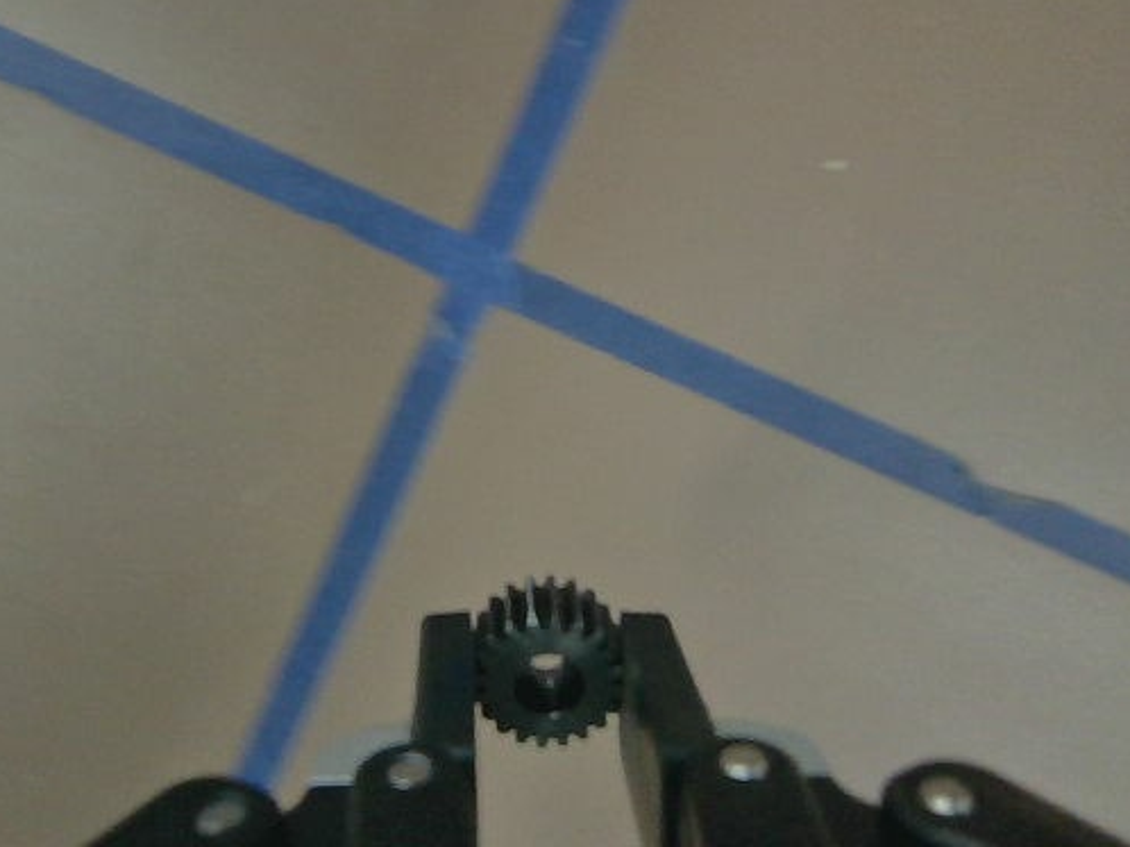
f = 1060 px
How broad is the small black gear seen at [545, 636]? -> About 19 mm.
